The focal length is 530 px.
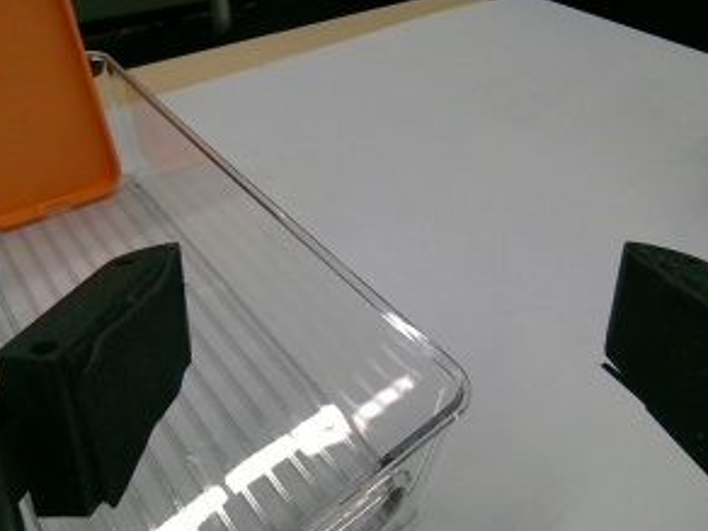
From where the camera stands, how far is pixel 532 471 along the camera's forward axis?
0.642 ft

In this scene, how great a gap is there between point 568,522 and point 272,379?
0.404 ft

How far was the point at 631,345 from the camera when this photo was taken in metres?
0.093

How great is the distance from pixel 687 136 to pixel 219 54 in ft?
1.353

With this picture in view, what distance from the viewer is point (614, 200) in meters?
0.331

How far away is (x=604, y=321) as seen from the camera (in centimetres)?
25.4

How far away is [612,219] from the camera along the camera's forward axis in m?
0.315

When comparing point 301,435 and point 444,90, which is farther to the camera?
point 444,90

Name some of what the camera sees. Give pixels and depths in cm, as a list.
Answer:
- phone case (3, 95): 24.7 cm
- tray (253, 299): 25.1 cm

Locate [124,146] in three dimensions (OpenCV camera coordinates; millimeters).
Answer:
(-142, -73, 329)

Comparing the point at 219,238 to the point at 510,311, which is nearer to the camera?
the point at 510,311

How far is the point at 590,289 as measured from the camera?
269 mm

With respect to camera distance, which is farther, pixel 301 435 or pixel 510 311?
pixel 510 311

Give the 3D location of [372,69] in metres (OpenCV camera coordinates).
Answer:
(0.016, -0.168, 0.451)

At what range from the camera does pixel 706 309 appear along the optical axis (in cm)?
7.7

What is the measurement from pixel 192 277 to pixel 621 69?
0.446 m

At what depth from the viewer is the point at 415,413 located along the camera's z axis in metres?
0.211

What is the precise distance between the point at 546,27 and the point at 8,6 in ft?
1.658
